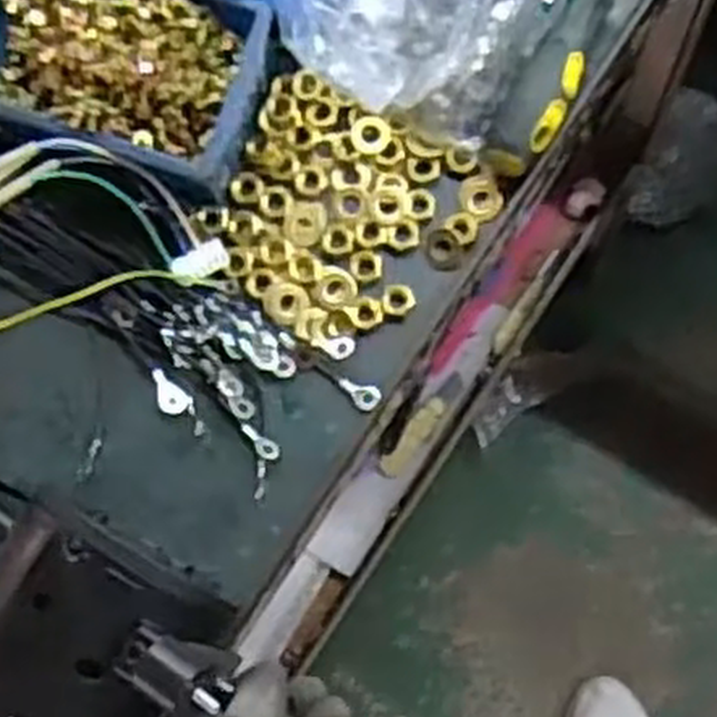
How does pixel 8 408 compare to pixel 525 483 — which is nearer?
pixel 8 408

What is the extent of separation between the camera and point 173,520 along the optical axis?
21.53 inches

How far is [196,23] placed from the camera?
567 mm

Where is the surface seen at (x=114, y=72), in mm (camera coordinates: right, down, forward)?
(-115, -133, 549)

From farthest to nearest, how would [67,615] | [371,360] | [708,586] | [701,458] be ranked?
[701,458]
[708,586]
[371,360]
[67,615]

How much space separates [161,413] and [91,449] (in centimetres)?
4.0

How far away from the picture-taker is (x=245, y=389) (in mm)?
568

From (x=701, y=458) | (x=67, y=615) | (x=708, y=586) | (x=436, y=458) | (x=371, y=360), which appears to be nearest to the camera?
(x=67, y=615)

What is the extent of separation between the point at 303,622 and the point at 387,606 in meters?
0.353

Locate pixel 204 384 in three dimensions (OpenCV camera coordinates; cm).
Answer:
(-7.9, 1.5, 57.0)

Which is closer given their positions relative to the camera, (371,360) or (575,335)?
(371,360)

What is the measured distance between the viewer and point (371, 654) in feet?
4.146

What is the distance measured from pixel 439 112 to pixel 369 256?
8.1cm

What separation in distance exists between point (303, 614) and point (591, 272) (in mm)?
558

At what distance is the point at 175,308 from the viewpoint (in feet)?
1.879

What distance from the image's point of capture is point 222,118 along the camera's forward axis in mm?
555

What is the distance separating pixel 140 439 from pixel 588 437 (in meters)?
0.811

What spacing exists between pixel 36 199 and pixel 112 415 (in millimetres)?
120

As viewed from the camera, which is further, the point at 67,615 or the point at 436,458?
the point at 436,458

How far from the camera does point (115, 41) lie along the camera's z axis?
1.809 ft

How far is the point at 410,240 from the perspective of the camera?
0.581 metres

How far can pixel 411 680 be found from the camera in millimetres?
1248

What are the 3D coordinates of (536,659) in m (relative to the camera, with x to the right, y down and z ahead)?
(0.204, 0.345, 1.212)
